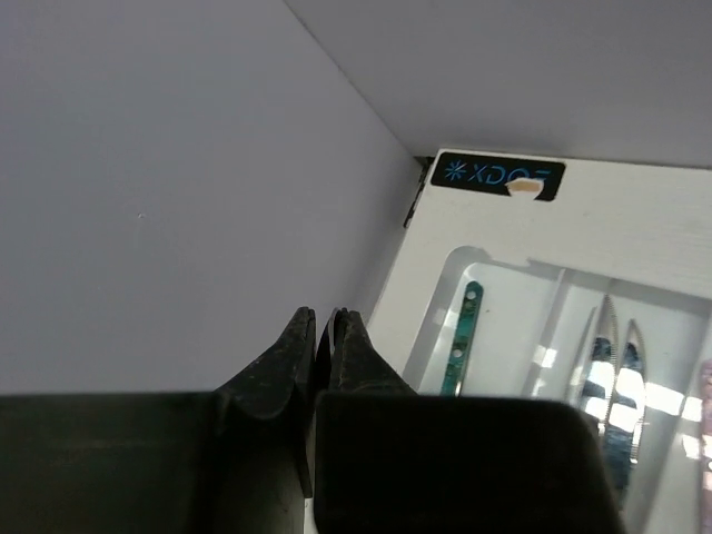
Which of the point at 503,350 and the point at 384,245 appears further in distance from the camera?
the point at 384,245

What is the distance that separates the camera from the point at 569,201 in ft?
1.071

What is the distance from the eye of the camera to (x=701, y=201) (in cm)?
28.0

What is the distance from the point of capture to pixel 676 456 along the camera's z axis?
24.5 cm

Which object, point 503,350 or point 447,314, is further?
point 447,314

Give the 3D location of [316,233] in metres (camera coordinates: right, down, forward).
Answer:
(-0.026, -0.032, 0.366)

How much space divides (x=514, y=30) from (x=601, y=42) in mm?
45

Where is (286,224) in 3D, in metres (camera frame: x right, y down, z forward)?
(-0.047, -0.036, 0.338)

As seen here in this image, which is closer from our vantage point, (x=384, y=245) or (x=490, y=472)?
(x=490, y=472)

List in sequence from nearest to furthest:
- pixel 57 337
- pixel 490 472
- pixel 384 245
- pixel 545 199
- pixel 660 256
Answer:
1. pixel 490 472
2. pixel 57 337
3. pixel 660 256
4. pixel 545 199
5. pixel 384 245

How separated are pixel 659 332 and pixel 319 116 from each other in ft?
0.905

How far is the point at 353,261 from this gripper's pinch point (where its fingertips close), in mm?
263

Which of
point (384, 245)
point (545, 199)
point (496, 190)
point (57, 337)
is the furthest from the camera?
point (384, 245)

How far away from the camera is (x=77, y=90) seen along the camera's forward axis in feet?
0.698

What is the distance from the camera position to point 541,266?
306mm

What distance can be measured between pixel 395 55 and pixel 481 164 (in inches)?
4.91

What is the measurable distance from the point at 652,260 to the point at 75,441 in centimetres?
33.6

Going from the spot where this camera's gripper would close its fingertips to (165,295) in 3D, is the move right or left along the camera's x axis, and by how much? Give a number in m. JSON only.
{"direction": "left", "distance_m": 0.109}

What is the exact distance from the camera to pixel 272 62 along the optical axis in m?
0.295

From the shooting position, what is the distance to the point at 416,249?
15.20 inches

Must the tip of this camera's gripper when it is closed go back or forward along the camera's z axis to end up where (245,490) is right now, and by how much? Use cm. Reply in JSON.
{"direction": "back", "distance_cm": 9.6}

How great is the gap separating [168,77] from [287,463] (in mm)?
244

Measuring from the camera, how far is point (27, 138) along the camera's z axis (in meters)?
0.202

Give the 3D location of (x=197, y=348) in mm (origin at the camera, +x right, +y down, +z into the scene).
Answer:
(-104, 54, 301)

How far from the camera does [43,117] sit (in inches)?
8.08

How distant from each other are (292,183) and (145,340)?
5.99 inches

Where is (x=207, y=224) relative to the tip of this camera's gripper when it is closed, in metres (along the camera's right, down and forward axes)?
(-0.086, -0.048, 0.136)
